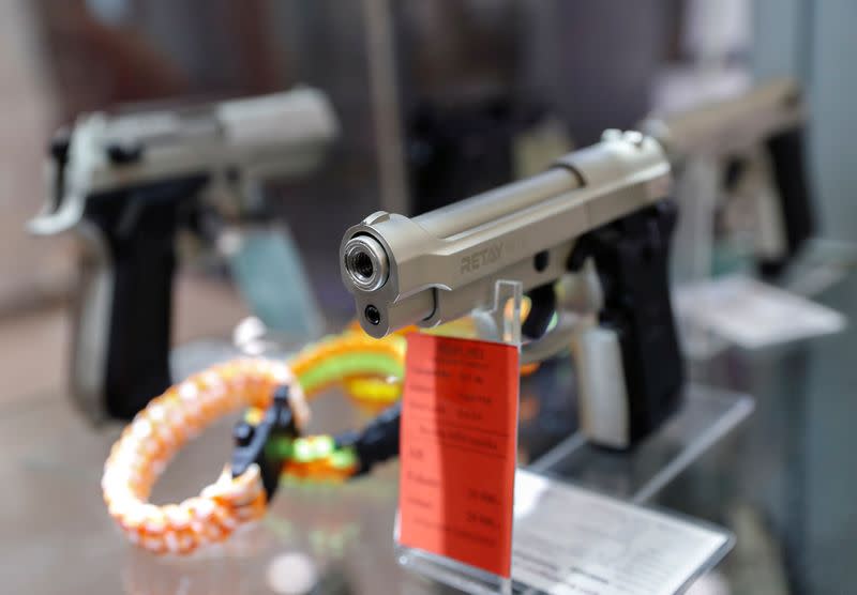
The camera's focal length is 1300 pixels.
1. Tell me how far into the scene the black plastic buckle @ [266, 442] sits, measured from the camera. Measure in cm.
46.7 cm.
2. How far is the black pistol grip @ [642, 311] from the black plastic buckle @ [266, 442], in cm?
14.7 cm.
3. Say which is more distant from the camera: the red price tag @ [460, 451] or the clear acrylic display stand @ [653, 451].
The clear acrylic display stand.
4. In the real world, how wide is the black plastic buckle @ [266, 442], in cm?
2.2 cm.
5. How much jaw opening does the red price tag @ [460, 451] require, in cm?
3.7 cm.
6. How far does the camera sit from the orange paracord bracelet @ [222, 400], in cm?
50.8 cm.
